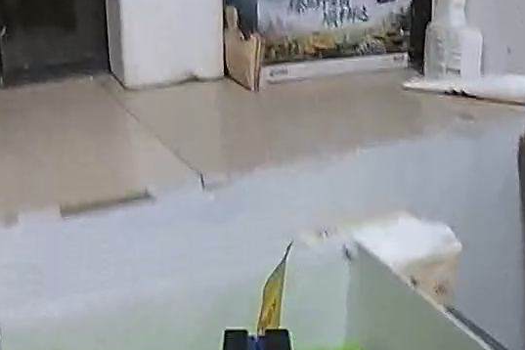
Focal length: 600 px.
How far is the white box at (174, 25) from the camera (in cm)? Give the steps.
Real size ≈ 17.5 cm
Edge pixels: (108, 30), (221, 23)
Size in the image = sqrt((221 - 108)^2 + (30 - 23)^2) = 113 px
Depth = focal length * real size / size in the image = 600 * 17.5 / 113 = 92.9 cm
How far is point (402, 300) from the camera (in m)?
0.423
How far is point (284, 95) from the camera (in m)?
0.862
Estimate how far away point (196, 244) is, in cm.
59.2
